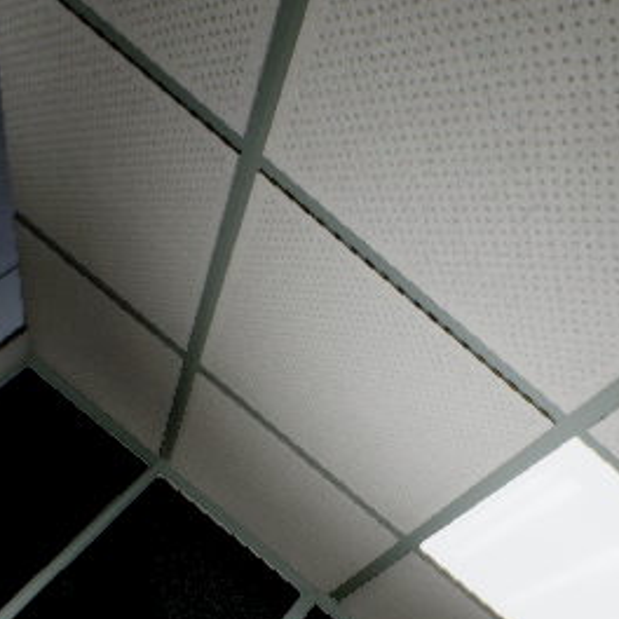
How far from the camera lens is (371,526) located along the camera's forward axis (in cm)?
262

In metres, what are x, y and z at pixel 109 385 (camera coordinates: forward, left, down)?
(3.28, 0.84, 0.36)

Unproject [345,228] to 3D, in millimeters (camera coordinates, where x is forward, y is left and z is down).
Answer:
(1865, -95, -171)

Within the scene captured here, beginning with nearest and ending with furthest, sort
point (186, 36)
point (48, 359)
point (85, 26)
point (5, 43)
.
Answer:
point (186, 36) < point (85, 26) < point (5, 43) < point (48, 359)

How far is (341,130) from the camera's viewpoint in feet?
5.55

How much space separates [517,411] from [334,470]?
896 mm

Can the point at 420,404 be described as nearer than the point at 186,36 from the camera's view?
No

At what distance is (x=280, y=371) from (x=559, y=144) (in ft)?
4.05

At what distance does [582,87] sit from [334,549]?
2.13m

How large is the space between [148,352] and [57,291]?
17.6 inches

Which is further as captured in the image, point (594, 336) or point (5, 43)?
point (5, 43)

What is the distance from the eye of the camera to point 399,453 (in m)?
2.24

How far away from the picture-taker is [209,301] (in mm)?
2422

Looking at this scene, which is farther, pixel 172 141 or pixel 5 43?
pixel 5 43

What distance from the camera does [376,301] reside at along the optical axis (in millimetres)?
1921

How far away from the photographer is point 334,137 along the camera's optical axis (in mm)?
1713

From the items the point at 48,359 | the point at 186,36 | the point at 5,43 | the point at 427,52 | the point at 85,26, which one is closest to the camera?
the point at 427,52

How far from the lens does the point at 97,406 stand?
350 centimetres

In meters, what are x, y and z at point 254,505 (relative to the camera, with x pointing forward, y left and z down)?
(3.13, 0.23, 0.85)

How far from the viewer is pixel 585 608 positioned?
2109 millimetres

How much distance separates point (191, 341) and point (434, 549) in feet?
3.62

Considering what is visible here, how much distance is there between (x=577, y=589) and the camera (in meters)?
2.08

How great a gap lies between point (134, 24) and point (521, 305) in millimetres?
1080
